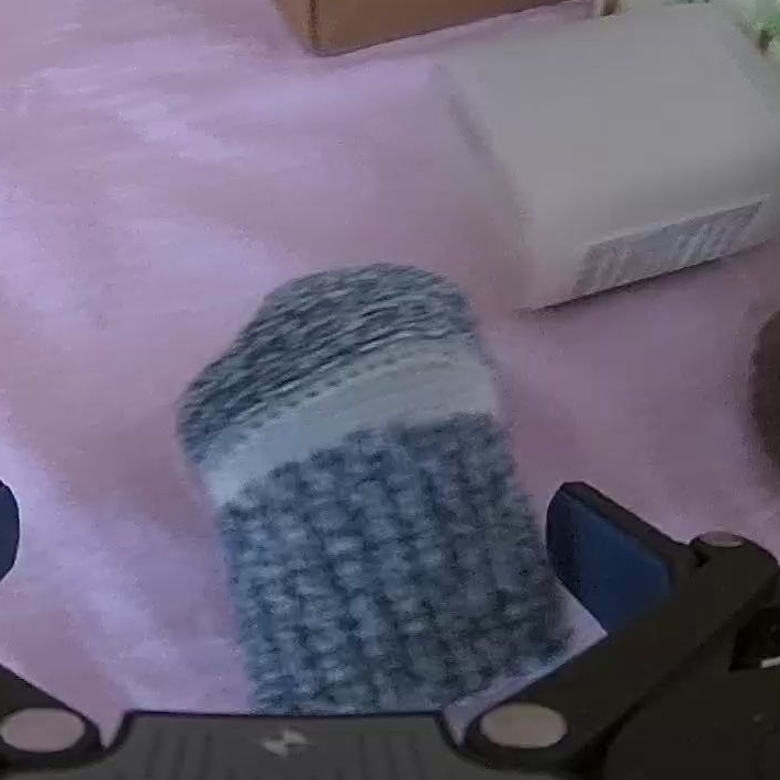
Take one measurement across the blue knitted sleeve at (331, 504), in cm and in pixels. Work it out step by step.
True span ≈ 5.1 cm
Endpoints: (219, 536), (512, 454)
Span in the image = √((512 - 219)² + (536 - 454)²) = 304 px
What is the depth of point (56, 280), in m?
0.19
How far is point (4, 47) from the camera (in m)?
0.24
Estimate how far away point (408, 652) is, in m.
0.12
